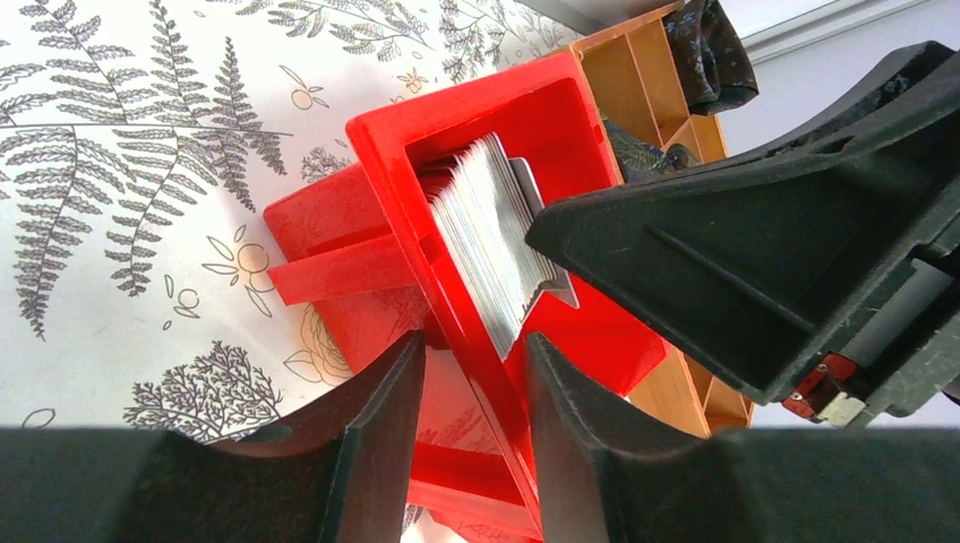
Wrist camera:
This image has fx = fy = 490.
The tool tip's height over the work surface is 6.4 cm.
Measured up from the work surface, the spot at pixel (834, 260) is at 15.3 cm.
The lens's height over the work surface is 16.5 cm.
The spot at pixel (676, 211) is 12.1 cm above the work surface.
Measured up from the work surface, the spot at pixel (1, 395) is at 0.0 cm.
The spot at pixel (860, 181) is 16.1 cm above the work surface.
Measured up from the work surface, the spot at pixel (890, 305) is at 16.3 cm.
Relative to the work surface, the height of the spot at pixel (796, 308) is 14.4 cm.
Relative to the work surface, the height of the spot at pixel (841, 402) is 15.1 cm.
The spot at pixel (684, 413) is 3.9 cm above the work surface.
